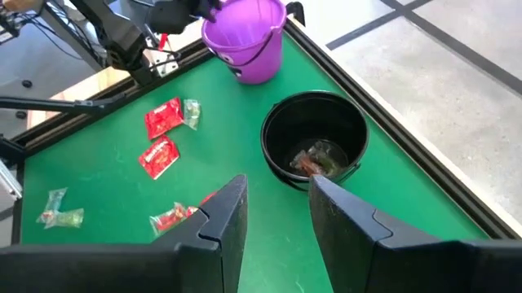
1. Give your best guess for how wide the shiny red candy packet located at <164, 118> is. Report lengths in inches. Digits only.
3.5
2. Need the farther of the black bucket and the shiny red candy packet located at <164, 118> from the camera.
shiny red candy packet
